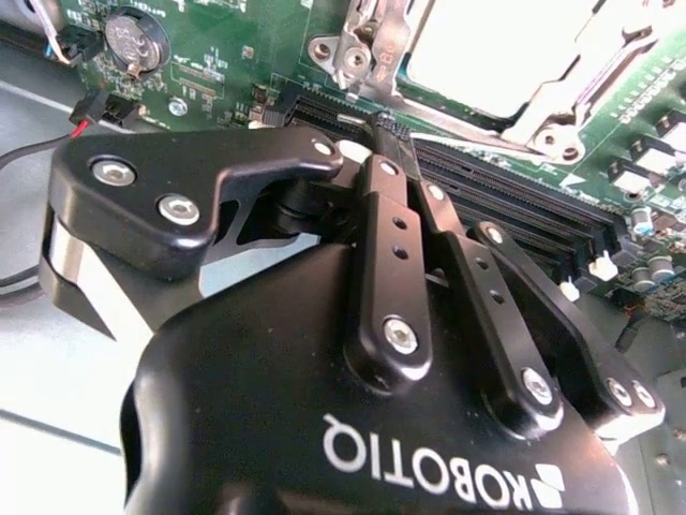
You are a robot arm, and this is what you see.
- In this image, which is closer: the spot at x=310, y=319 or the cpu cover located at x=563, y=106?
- the spot at x=310, y=319
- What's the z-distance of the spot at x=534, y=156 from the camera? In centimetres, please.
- 15.2 centimetres
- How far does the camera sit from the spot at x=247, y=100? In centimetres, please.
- 16.6 centimetres
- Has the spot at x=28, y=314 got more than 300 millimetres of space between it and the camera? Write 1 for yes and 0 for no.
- 0
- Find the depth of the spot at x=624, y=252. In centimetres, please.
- 15.5 centimetres
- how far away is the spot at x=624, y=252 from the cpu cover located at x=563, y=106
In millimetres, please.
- 61 millimetres
